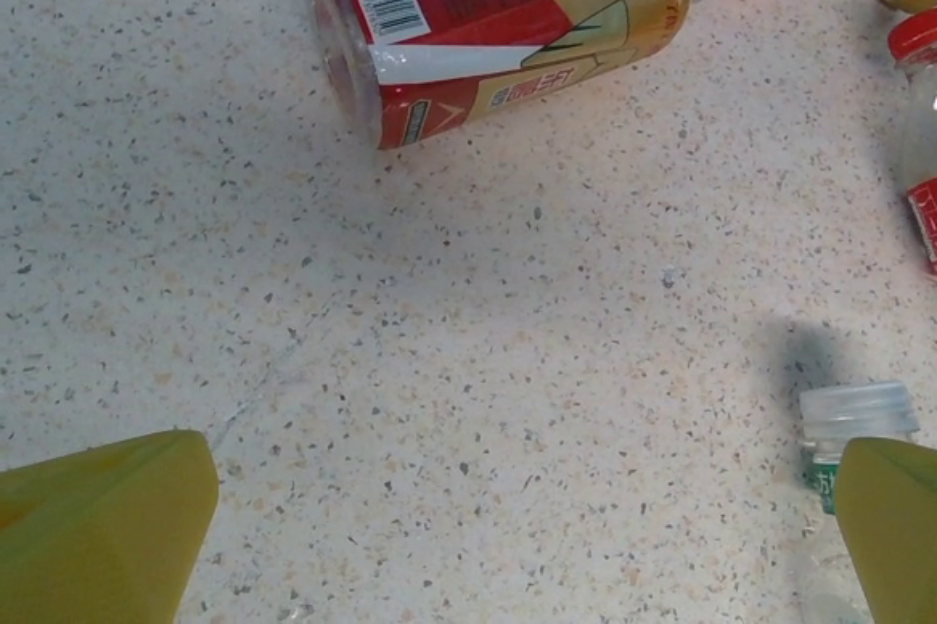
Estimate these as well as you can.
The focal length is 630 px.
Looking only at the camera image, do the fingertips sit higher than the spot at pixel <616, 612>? yes
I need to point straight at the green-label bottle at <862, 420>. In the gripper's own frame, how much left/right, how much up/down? right by 12.7 cm, down by 9.3 cm
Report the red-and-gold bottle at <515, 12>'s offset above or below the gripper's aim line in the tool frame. up by 4.4 cm
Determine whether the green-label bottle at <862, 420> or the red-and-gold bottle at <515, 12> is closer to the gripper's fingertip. red-and-gold bottle
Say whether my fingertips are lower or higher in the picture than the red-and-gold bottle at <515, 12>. lower
